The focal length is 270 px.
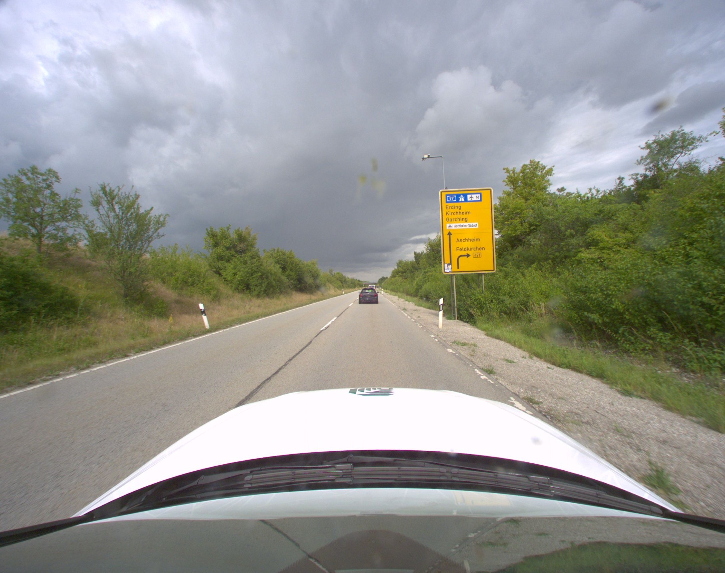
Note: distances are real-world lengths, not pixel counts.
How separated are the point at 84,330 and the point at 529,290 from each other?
1563 cm

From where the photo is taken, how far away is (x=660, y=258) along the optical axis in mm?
5805

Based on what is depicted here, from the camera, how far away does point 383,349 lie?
21.2ft

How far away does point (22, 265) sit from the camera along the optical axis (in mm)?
7822

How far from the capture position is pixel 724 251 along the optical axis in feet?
15.6

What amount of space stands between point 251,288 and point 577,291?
22858mm

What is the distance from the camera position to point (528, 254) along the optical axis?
44.1 ft

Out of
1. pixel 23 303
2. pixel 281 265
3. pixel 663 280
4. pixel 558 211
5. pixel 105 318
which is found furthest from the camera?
pixel 281 265

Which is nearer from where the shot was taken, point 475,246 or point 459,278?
point 475,246

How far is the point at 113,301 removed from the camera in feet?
36.8

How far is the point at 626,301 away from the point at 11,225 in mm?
19903

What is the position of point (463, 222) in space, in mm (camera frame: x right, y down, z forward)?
(4369, -2797, 12372)

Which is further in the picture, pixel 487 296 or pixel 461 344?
pixel 487 296

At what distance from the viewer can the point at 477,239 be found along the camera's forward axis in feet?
40.3

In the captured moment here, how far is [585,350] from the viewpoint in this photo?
239 inches

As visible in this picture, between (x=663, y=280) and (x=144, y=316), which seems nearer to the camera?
(x=663, y=280)

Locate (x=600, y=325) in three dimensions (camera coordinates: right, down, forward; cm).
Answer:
(566, 98, 660)

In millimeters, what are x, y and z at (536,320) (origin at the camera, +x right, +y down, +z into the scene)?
(5472, 1128, 8809)

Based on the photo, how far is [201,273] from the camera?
17.4m

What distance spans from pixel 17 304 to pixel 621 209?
2005 centimetres

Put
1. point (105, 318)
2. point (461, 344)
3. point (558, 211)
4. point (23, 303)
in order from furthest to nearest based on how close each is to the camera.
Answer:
point (558, 211)
point (105, 318)
point (23, 303)
point (461, 344)

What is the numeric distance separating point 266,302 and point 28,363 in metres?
17.1

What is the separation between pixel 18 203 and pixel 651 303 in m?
20.1
